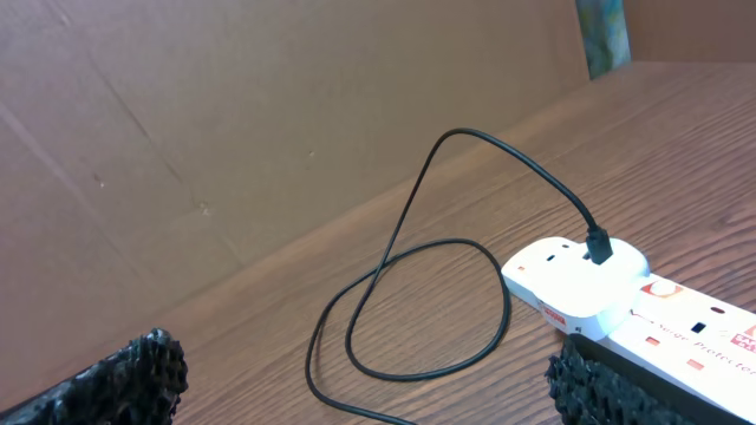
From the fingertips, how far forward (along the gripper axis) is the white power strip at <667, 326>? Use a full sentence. The axial distance from the jaws to the white power strip at <667, 326> is 10.9 cm.
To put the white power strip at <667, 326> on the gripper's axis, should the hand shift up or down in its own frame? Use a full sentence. In the tool frame, pointing straight at the white power strip at <667, 326> requires the gripper to move down.
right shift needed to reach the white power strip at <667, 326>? Yes
